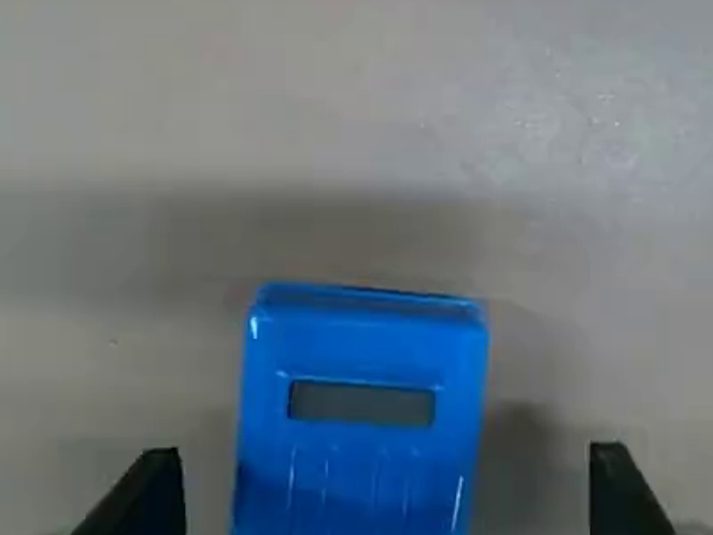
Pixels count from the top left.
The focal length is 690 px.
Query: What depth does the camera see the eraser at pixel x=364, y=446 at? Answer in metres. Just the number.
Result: 0.148
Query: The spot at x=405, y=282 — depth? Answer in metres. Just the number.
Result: 0.177
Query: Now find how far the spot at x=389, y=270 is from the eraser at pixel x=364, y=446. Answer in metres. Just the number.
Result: 0.047
